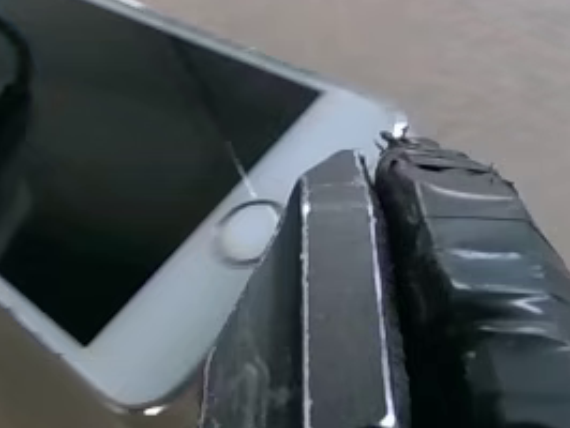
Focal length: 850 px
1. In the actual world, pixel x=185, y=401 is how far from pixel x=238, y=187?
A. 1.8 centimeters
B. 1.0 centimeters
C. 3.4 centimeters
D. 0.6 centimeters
C.
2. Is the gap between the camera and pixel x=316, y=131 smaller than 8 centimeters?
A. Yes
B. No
B.
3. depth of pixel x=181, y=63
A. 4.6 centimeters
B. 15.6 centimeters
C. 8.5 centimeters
B.
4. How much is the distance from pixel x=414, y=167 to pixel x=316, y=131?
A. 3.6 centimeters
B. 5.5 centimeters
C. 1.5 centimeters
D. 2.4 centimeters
B.
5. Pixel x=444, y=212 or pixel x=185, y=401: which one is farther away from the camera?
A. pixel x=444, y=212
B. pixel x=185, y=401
B.
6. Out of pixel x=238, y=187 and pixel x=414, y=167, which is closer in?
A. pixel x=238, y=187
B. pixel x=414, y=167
B.
